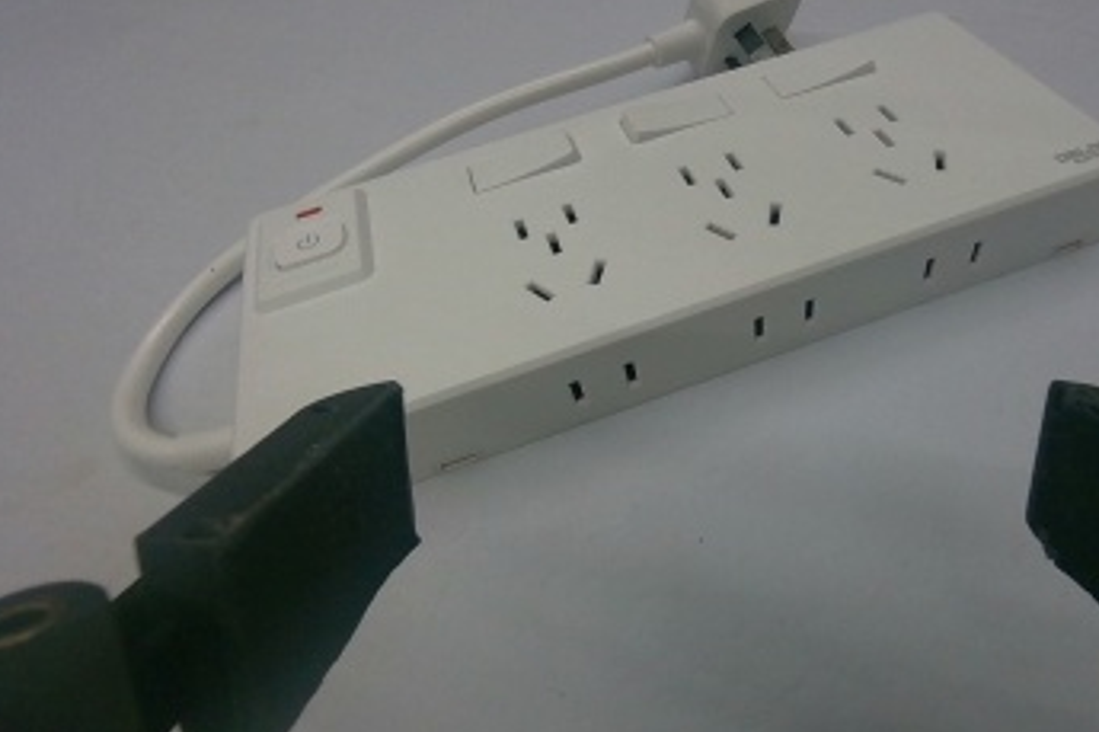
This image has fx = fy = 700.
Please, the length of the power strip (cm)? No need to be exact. 21
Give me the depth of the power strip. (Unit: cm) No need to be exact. 16
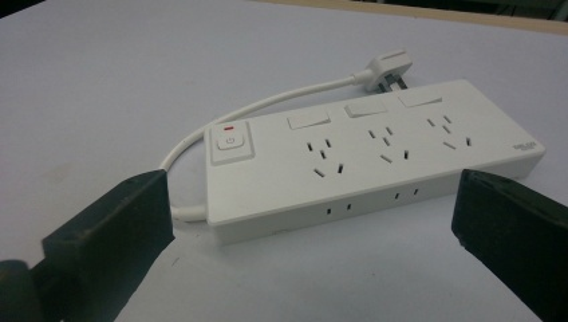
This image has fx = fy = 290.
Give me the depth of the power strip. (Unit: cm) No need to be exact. 19
